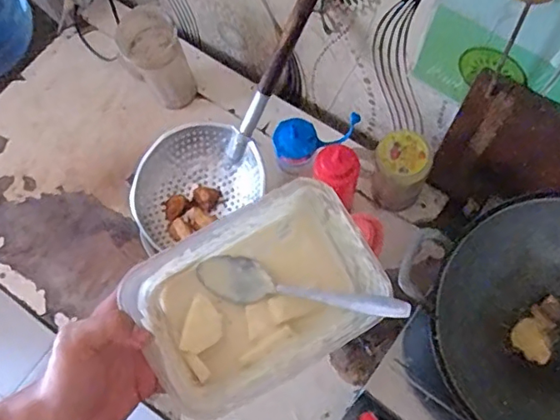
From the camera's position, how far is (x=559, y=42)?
533 millimetres

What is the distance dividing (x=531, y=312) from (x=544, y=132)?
21.5 cm

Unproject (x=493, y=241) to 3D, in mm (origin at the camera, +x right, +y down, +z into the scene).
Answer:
(264, 39, 686)

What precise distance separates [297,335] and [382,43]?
0.422m

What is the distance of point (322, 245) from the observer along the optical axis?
0.453m

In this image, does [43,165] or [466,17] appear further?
[43,165]

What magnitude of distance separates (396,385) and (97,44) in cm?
74.8

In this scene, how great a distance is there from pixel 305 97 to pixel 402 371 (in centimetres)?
46.5

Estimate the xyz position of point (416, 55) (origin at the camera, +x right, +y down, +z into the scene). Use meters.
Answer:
(0.165, -0.187, 0.673)

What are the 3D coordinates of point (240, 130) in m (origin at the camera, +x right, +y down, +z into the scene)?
(-0.055, -0.111, 0.778)

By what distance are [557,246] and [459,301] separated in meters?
0.133

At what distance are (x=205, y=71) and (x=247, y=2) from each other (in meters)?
0.187

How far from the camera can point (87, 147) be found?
94.4cm

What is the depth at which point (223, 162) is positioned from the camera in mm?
814

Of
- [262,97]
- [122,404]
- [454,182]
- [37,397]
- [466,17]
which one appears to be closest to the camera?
[37,397]

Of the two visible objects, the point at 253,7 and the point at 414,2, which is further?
the point at 253,7

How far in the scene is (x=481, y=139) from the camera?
70.0cm

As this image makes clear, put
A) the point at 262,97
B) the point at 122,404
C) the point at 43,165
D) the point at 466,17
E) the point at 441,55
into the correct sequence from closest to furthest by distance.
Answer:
the point at 122,404, the point at 466,17, the point at 441,55, the point at 262,97, the point at 43,165

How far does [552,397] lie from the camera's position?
0.634 m

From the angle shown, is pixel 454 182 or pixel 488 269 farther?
pixel 454 182

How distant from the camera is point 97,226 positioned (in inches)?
34.75

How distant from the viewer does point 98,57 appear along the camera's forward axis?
972mm

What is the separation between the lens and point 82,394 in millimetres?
380
